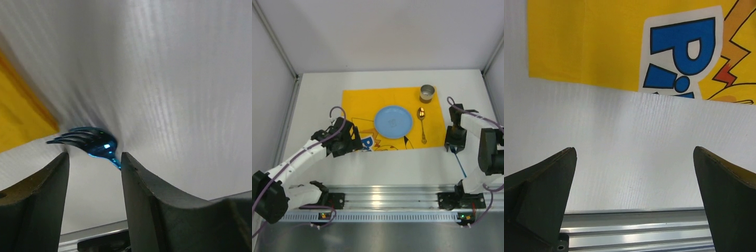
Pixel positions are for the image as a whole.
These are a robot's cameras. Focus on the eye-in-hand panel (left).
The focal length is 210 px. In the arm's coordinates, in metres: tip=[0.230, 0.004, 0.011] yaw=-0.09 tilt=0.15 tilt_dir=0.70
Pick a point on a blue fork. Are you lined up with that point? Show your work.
Blue fork: pixel (98, 146)
Spot straight below the gripper: (94, 155)
Error right in the image ≈ 0.003 m
Error up in the image ≈ 0.012 m
Image right, in the arm's axes = (cos(yaw), sin(yaw)) = (cos(-0.09), sin(-0.09)) = (0.996, -0.090)
Image up, in the arm's axes = (-sin(yaw), cos(yaw)) = (0.090, 0.996)
Move = error right × image right + error up × image up = 0.003 × (0.996, -0.090) + 0.012 × (0.090, 0.996) = (0.004, 0.012) m
Target = tip + move = (0.230, 0.004) + (0.004, 0.012) = (0.234, 0.016) m
Length of the move = √(0.004² + 0.012²) = 0.013 m
Lined up (within 0.02 m)? 0.013 < 0.02, so yes
